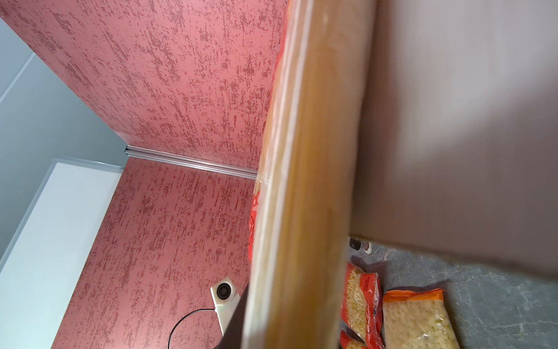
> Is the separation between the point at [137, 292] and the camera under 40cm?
Nope
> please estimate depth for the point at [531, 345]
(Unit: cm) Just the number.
28.3
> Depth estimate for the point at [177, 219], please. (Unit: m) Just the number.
0.872
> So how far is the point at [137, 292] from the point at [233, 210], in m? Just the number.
0.431
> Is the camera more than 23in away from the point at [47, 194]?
Yep
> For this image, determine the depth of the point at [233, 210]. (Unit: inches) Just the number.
36.4
